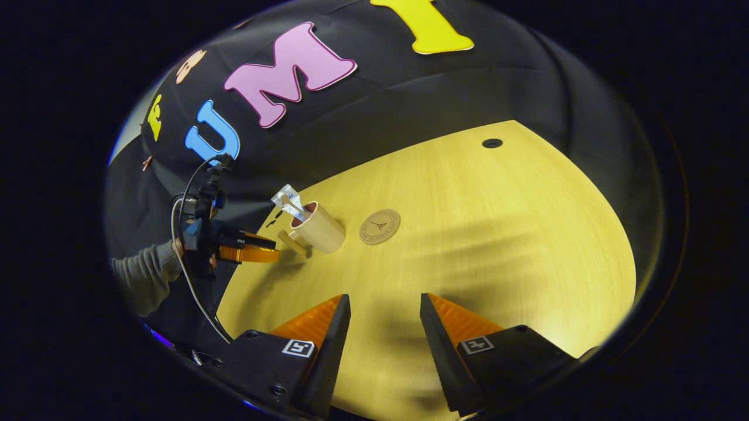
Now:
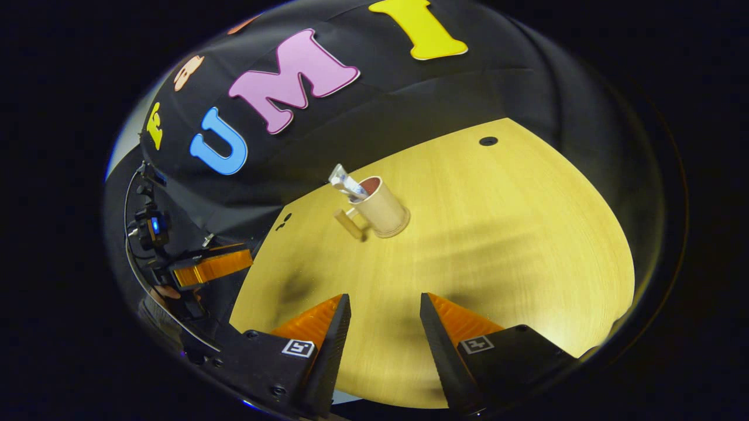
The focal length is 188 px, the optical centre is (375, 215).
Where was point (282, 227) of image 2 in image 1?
[272, 224]
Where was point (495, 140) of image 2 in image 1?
[499, 142]
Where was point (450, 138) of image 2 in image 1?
[451, 138]
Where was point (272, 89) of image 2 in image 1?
[266, 82]
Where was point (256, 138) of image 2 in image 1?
[248, 131]
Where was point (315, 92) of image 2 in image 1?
[309, 85]
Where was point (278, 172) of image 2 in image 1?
[270, 167]
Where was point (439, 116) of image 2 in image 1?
[440, 114]
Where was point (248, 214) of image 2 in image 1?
[241, 210]
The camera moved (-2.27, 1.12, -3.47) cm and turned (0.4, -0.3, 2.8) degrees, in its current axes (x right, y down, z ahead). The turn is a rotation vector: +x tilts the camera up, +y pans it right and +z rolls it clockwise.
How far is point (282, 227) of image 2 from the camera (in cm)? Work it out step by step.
Same point in image 1: (272, 224)
Lens distortion: too large to triangulate
Depth ≈ 78.6 cm
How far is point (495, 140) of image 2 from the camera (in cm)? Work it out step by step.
Same point in image 1: (499, 142)
Lens distortion: too large to triangulate
Depth ≈ 39.2 cm
